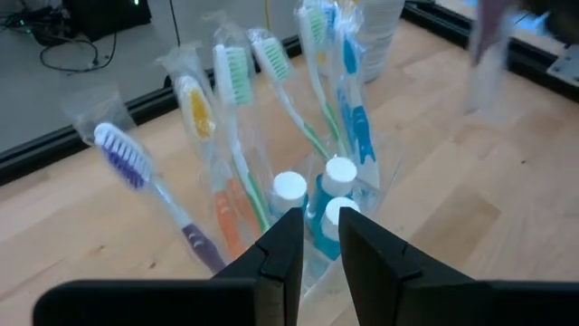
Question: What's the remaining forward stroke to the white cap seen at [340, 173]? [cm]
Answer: Roughly 9.4 centimeters

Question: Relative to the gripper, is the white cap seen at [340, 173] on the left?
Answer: No

